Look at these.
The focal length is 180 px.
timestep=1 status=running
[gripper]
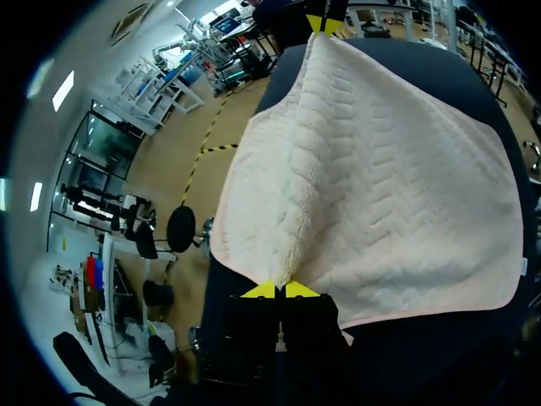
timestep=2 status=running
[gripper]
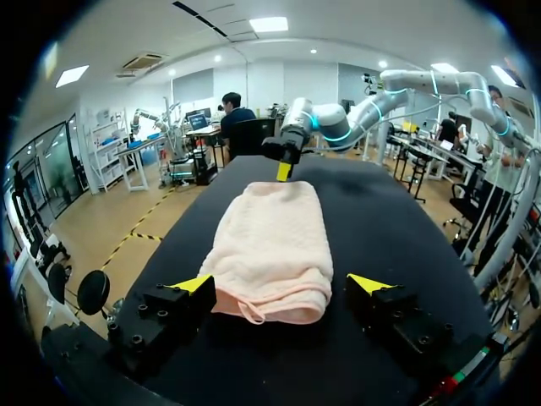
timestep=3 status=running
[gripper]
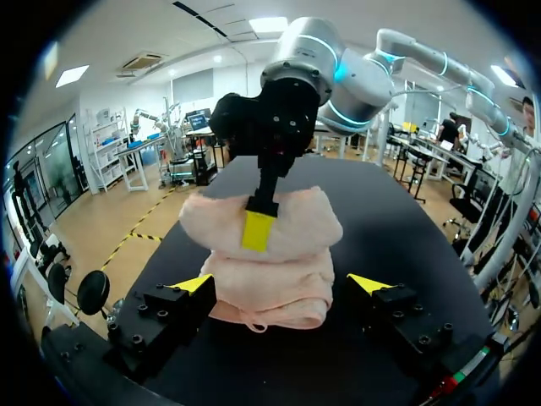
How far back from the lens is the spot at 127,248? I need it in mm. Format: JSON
{"value_mm": 1251}

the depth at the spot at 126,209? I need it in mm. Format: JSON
{"value_mm": 1818}

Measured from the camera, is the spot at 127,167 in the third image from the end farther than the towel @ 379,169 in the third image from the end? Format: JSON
{"value": true}

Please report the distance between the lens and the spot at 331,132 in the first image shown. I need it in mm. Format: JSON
{"value_mm": 160}

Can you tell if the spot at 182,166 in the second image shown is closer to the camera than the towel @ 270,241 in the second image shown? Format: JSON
{"value": false}

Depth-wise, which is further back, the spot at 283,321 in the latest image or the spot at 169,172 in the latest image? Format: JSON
{"value": "spot at 169,172 in the latest image"}

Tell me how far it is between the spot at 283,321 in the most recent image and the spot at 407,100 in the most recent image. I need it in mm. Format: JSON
{"value_mm": 4698}

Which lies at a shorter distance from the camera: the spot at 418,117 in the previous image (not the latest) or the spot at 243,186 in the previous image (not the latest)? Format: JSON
{"value": "spot at 243,186 in the previous image (not the latest)"}

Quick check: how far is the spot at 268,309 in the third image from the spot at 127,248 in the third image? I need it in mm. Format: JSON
{"value_mm": 1822}

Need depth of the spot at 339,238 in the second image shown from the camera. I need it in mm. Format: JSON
{"value_mm": 334}

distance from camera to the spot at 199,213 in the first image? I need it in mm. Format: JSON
{"value_mm": 1516}

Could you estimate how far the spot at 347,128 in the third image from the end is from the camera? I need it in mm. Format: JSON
{"value_mm": 167}

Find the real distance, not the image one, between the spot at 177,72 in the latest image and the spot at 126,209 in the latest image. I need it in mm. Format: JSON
{"value_mm": 3675}

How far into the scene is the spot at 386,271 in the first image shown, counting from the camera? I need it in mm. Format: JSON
{"value_mm": 139}

